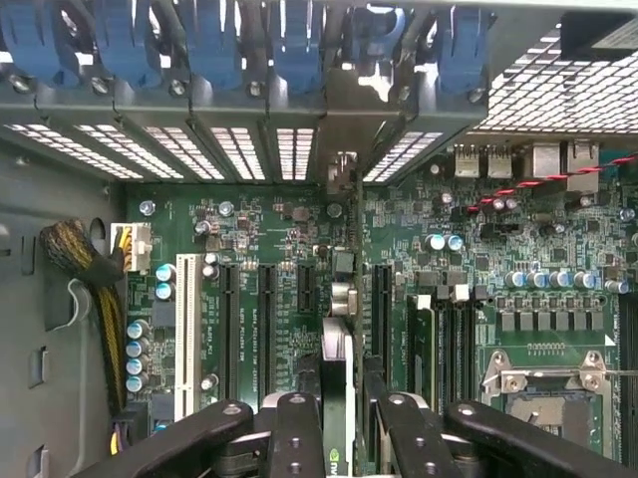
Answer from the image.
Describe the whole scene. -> The photo looks down into an open computer case with a green motherboard inside. Black gripper fingers reach in from the bottom around a narrow upright card, and a row of metal slot covers with blue clips runs along the top. A bundle of black and yellow cables hangs on the left side.
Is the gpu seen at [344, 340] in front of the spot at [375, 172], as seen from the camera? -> Yes
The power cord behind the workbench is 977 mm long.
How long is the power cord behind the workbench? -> The power cord behind the workbench is 977 mm long.
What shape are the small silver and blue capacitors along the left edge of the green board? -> Short, round cylinders.
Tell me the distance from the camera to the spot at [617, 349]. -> Approximately 22 cm
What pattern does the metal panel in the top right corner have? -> It has a repeating grid of small openings with light showing through.
